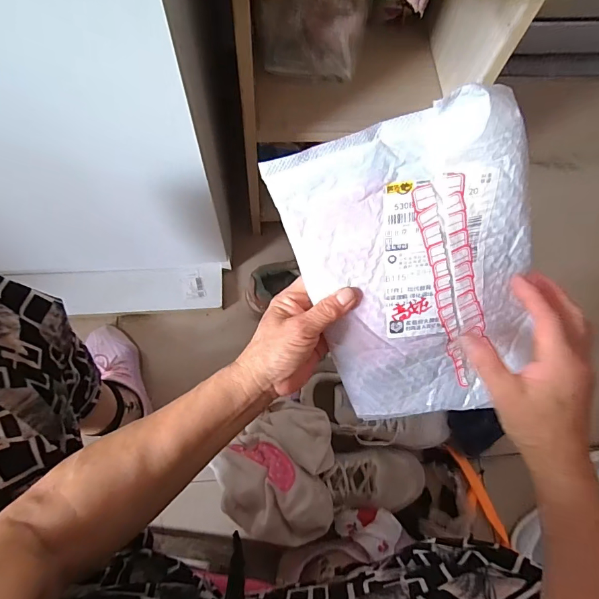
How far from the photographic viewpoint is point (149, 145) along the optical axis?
691mm

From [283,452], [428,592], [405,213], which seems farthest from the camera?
[283,452]

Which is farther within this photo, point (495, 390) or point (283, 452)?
point (283, 452)

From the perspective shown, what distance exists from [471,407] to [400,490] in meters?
0.283

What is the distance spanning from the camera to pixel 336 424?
1.909ft

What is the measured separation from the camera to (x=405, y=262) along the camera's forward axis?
0.303m

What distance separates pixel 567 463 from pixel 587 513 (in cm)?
2.9

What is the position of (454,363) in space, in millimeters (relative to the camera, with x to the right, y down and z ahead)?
(140, 58, 355)

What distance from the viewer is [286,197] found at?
0.286m

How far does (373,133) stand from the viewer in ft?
0.877

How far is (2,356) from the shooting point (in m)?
0.311

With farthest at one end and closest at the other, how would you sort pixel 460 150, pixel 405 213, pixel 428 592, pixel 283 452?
pixel 283 452, pixel 428 592, pixel 405 213, pixel 460 150

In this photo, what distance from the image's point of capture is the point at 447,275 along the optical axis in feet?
1.016

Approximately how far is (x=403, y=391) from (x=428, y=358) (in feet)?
0.127

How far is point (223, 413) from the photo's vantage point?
0.297 metres

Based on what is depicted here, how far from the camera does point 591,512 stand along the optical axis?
0.248 meters

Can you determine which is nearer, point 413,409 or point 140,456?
point 140,456

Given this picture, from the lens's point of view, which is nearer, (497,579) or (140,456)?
(140,456)

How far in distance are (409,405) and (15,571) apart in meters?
0.304

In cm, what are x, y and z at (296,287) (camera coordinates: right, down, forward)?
(-0.3, -1.0, 33.0)

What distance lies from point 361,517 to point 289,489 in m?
0.127

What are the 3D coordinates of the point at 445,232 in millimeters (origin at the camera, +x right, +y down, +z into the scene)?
(108, -50, 292)

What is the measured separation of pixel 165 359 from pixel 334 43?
0.553 metres
